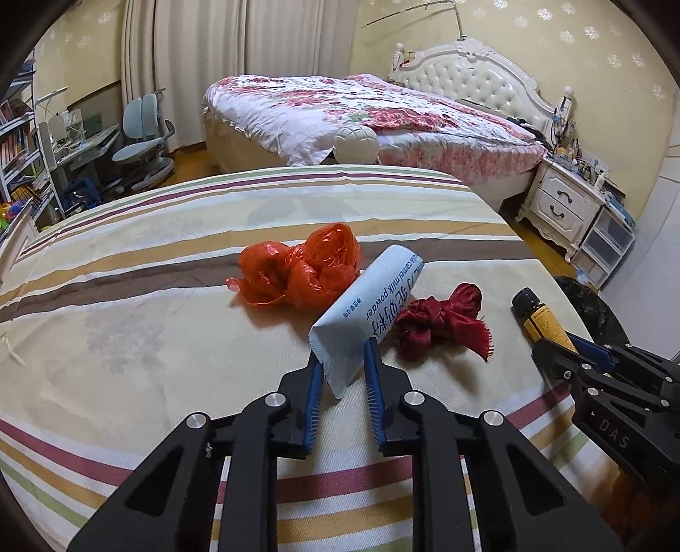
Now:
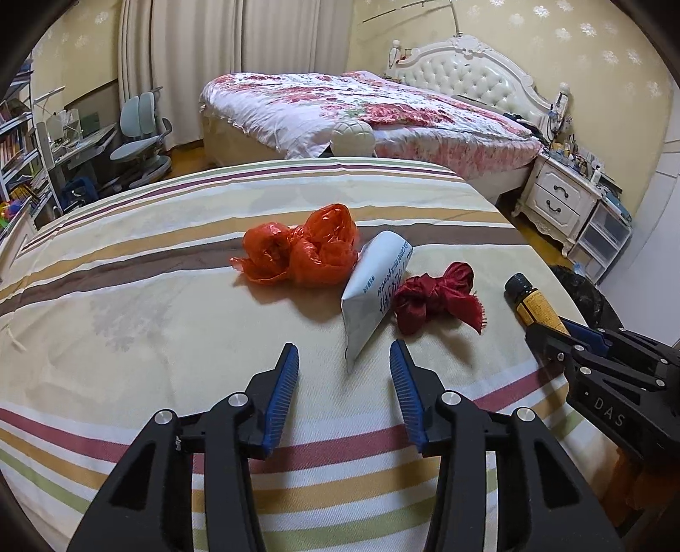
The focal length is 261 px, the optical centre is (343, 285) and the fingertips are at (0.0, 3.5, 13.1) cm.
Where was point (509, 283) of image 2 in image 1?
[517, 299]
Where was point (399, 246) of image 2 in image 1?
[404, 261]
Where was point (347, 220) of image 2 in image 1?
[349, 241]
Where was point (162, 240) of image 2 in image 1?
[158, 253]
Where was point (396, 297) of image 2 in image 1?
[399, 323]
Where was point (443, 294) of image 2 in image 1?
[449, 319]
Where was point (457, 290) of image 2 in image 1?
[463, 314]
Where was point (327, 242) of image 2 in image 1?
[328, 266]
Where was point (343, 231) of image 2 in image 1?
[344, 253]
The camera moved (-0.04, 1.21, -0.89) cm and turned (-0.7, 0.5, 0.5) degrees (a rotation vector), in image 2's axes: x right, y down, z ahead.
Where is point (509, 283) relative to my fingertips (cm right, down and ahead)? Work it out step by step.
Match in image 1: (517, 299)
Lens distortion: too large to triangulate
Depth by eye ≈ 16.8 cm
Right of the camera ≈ 12.5 cm
Down from the camera ≈ -0.1 cm
From the fingertips = (right, down, depth) - fingertips = (12.5, -0.1, 16.8) - (0.0, 3.5, 13.1) = (12.5, -3.6, 3.7) cm
If I closed now, would that point be between the fingertips? no
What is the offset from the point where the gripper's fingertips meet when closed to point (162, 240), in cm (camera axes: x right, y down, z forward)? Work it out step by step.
Match in image 1: (158, 253)
Lens distortion: too large to triangulate
Depth by eye ≈ 18.5 cm
Right of the camera ≈ -15.7 cm
Down from the camera ≈ -4.0 cm
From the fingertips = (right, down, depth) - fingertips = (-15.7, -4.0, 18.5) - (0.0, 3.5, 13.1) = (-15.7, -7.5, 5.4) cm
If I closed now, would that point be between the fingertips? no
